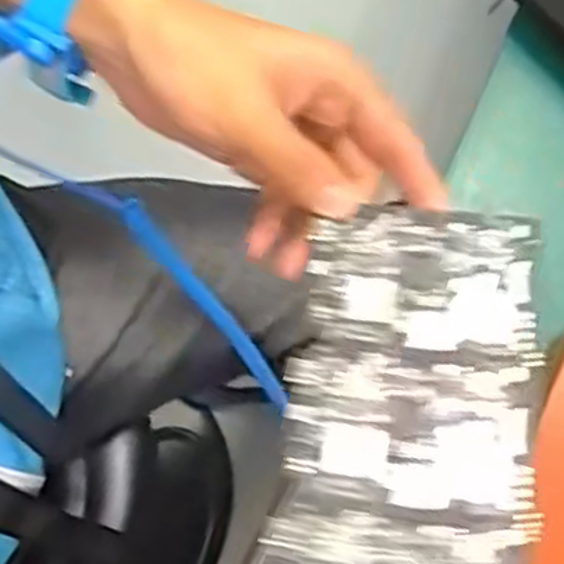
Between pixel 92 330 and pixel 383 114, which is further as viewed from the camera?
pixel 92 330

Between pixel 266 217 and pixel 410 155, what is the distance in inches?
2.47

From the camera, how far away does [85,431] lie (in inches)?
22.16

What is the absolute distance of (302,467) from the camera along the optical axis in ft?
1.034

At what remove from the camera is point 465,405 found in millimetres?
319

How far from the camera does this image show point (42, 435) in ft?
1.648

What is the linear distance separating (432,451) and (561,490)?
7.5 centimetres

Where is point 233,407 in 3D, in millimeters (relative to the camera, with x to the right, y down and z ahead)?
(-62, 162, 1182)

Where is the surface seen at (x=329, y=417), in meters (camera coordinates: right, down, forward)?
(0.017, 0.047, 0.321)

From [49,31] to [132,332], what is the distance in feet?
0.777

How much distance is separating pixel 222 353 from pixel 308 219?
0.276 m

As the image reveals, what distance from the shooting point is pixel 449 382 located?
1.057 ft

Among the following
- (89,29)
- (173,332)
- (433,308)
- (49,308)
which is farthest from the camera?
(173,332)

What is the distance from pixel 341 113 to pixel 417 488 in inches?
5.70

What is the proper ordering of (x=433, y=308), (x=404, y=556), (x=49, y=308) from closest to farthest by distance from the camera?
(x=404, y=556), (x=433, y=308), (x=49, y=308)

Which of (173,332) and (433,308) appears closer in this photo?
(433,308)

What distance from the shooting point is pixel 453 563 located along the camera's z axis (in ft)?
0.980

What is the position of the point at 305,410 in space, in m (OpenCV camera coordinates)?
(0.008, 0.045, 0.323)

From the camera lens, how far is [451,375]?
1.061 ft

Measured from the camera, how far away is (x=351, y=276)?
33.9cm

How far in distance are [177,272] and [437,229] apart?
247mm

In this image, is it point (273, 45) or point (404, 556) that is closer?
point (404, 556)

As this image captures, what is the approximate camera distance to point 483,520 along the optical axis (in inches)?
11.94
